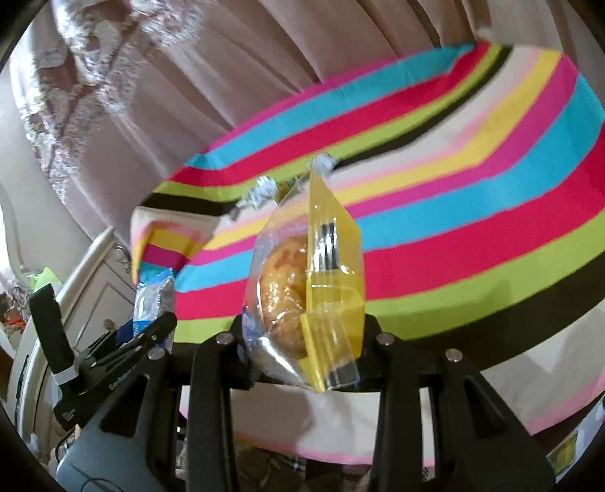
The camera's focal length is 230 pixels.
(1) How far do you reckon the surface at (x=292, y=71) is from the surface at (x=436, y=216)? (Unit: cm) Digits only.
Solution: 44.9
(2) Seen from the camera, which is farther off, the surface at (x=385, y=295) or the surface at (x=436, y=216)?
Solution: surface at (x=436, y=216)
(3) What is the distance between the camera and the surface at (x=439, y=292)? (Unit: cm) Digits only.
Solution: 17.5
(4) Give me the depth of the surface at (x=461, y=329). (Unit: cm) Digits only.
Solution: 14.1
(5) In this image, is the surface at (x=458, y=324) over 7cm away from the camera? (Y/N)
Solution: Y
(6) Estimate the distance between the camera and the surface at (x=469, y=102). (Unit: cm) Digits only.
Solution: 28.0
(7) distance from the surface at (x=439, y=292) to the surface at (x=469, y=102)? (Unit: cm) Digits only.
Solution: 34.4
